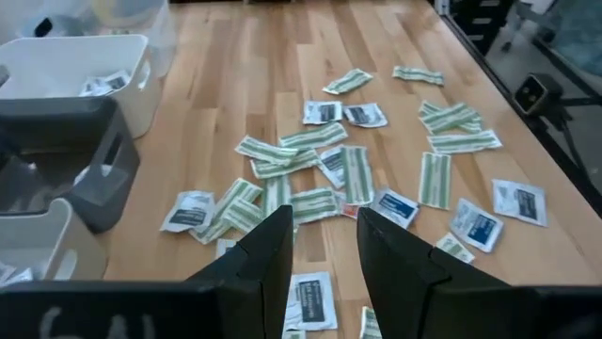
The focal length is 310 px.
fingers to the white packet at pixel (475,226) forward along the gripper's pointing direction ... 0.19m
the white packet at pixel (475,226) vert. offset from the gripper axis, wrist cam ... 0.11m down
left/right shift for the white packet at pixel (475,226) ... 0.18m right
axial distance tip to the green-and-white bandage strip at pixel (316,137) ... 0.31m
